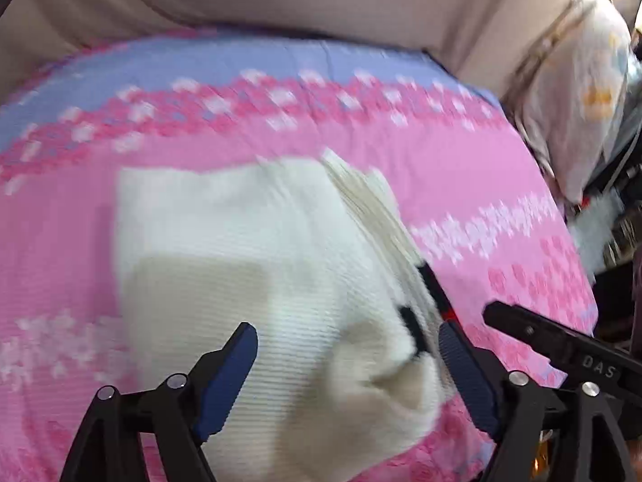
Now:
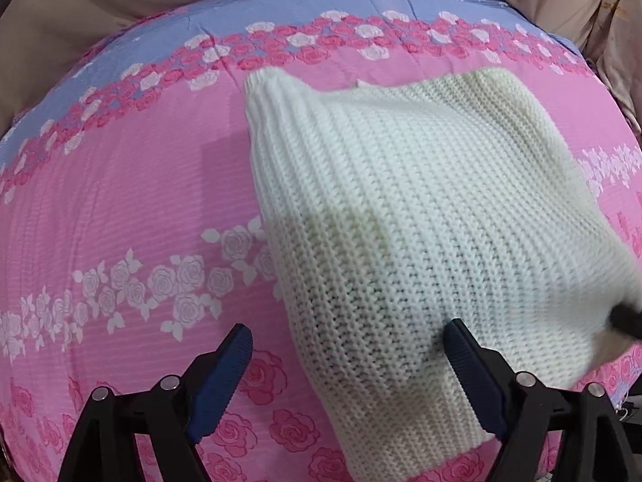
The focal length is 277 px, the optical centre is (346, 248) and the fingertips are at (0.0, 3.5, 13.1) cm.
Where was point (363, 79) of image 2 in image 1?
[262, 154]
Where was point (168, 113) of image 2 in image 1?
[95, 174]
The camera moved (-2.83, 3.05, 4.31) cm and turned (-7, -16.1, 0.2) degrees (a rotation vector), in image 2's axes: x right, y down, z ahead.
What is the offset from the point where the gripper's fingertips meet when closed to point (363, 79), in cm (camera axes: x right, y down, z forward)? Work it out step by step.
In image 1: (262, 154)
Lens distortion: too large to triangulate
Depth by eye ≈ 24.6 cm
Right of the camera ≈ 1.8 cm
Down from the camera ≈ -17.3 cm
From the fingertips = (right, down, depth) - fingertips = (1.8, -17.3, 24.6) - (0.0, 3.5, 13.1) = (1.8, -20.8, 11.5) cm
If I closed now, would that point be between the fingertips? no
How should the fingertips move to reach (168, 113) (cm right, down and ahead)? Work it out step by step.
In image 1: (95, 174)
Lens distortion: too large to triangulate
Depth by eye ≈ 21.9 cm
Right of the camera ≈ -18.5 cm
Down from the camera ≈ -14.0 cm
From the fingertips = (right, down, depth) - fingertips = (-18.5, -14.0, 21.9) - (0.0, 3.5, 13.1) = (-18.5, -17.5, 8.8) cm
If I closed now, would that point be between the fingertips? no
